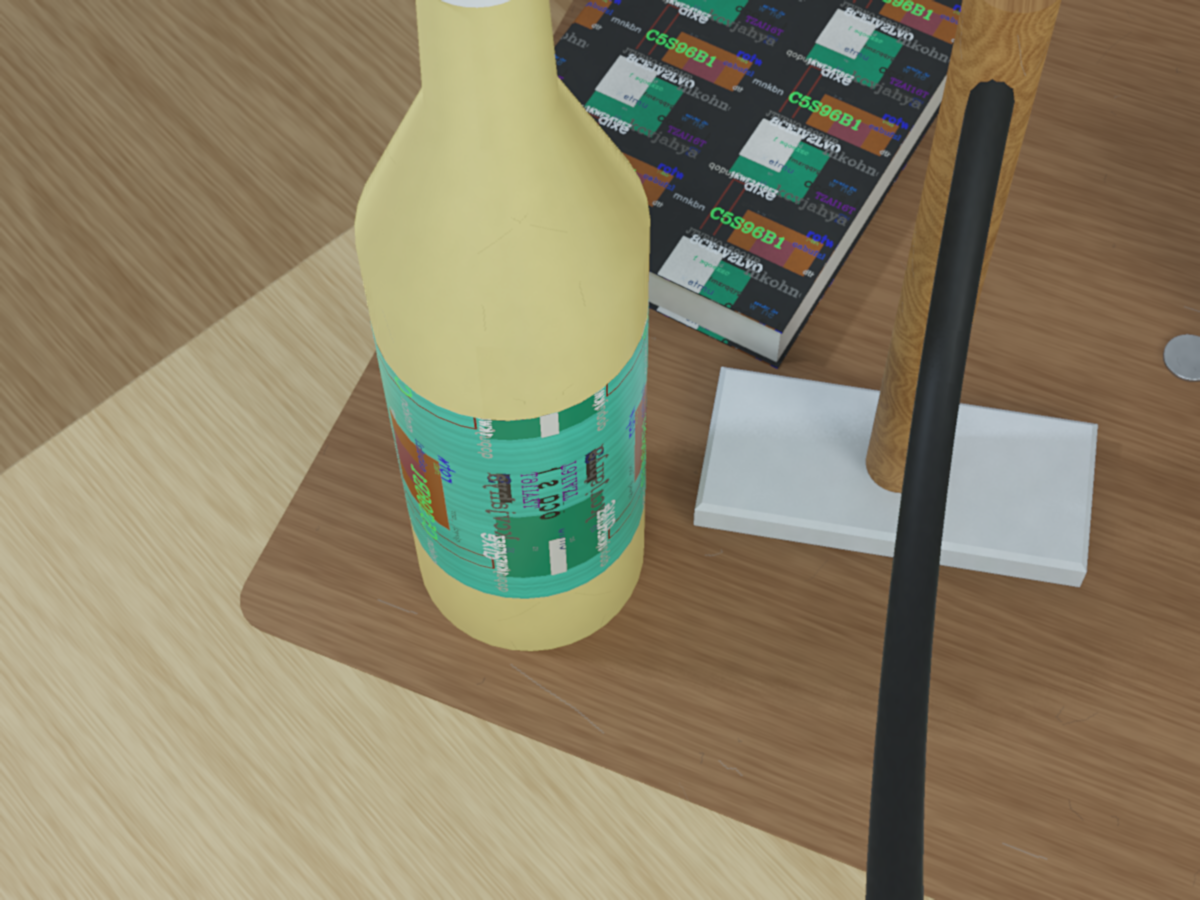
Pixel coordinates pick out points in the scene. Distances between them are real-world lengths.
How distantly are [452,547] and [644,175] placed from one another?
0.18 meters

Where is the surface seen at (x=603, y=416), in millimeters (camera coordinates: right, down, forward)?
(1, -9, 552)

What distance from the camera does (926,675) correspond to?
47.7cm

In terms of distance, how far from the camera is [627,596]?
671 millimetres

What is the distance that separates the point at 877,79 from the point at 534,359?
0.958ft

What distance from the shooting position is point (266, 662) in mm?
664

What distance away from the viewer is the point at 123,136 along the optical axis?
168.7cm

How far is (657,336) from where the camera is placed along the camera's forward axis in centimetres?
72.5

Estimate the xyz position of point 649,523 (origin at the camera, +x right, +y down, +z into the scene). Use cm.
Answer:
(1.7, 2.5, 68.8)

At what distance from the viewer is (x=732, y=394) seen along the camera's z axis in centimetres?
69.5

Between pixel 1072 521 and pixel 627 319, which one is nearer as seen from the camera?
pixel 627 319

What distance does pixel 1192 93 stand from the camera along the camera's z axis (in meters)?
0.78

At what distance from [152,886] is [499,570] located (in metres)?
0.15

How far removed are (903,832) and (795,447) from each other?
0.899 feet

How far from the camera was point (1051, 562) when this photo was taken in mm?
663

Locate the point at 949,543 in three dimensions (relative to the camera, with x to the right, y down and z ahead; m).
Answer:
(0.115, 0.031, 0.666)

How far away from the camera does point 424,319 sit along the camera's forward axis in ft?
1.65

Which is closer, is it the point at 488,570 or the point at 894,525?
the point at 488,570

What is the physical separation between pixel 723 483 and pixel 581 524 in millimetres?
94

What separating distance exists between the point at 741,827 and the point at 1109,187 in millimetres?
287

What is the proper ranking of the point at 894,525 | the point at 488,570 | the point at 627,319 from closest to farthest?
the point at 627,319 < the point at 488,570 < the point at 894,525

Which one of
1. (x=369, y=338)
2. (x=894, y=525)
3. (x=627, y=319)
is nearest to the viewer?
(x=627, y=319)
